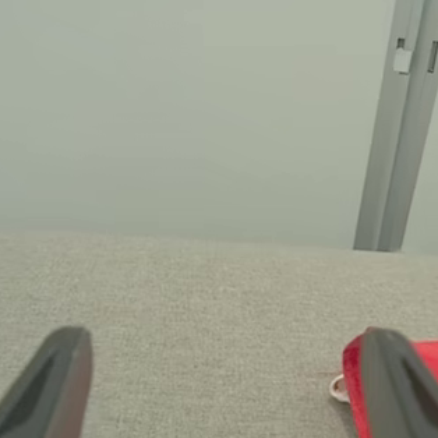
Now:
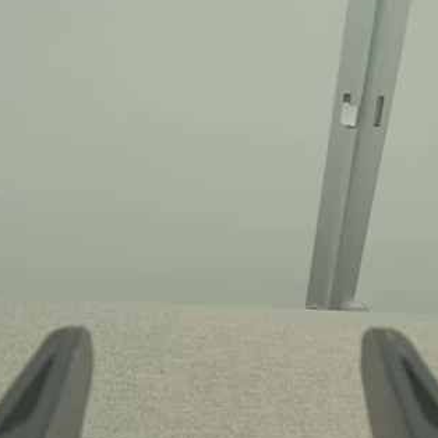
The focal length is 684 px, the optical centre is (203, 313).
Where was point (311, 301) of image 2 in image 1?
[360, 237]
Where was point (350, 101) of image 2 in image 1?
[404, 46]
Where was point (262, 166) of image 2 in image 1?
[314, 112]
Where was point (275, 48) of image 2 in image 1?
out of view
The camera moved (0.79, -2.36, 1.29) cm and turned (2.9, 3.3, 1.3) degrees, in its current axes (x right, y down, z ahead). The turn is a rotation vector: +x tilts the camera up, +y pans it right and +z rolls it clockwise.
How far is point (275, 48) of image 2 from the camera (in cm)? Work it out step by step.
In image 1: out of view, so can't triangulate
Depth by eye ≈ 75.4 cm
